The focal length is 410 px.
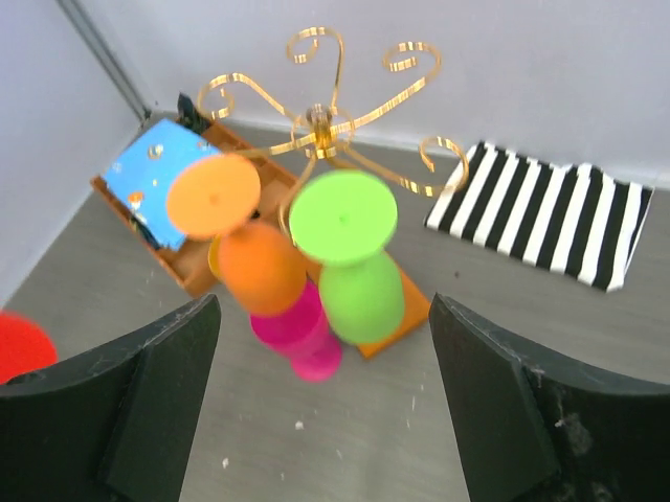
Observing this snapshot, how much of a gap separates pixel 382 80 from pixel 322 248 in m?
0.511

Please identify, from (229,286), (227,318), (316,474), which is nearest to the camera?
(229,286)

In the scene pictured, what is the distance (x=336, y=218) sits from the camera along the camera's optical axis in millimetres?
289

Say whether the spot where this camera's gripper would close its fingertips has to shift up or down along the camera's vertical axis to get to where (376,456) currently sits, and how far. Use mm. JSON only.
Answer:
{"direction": "down", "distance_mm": 234}

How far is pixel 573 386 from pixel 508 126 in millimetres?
707

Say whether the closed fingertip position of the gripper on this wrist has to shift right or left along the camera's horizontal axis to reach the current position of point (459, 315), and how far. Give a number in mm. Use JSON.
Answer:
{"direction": "right", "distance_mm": 40}

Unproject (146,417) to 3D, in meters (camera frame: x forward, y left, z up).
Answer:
(0.092, 0.041, -0.036)

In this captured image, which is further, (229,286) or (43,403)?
(229,286)

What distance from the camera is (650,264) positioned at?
0.581 m

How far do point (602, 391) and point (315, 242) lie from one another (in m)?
0.232

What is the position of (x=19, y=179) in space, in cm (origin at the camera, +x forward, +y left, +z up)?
(75.5, 57.6, 14.2)

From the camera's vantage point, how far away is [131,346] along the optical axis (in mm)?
95

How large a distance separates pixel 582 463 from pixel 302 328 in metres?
0.389

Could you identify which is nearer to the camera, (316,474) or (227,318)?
(316,474)

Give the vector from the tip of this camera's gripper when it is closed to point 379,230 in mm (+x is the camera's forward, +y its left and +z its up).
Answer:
(127, -36, 35)

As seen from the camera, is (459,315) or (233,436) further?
(233,436)

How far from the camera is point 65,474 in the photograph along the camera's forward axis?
0.067 metres

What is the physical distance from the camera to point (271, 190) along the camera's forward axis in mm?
751

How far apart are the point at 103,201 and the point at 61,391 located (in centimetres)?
86.9

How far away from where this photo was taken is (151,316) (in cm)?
66.8

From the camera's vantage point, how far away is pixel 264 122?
864 millimetres

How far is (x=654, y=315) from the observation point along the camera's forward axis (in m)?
0.544

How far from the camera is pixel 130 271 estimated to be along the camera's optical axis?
71.9 centimetres

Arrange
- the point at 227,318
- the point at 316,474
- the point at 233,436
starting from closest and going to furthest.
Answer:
the point at 316,474
the point at 233,436
the point at 227,318

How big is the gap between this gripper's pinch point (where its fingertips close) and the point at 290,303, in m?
0.290

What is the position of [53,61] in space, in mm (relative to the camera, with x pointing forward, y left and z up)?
(765, 518, 366)

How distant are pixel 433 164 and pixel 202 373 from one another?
26.51 inches
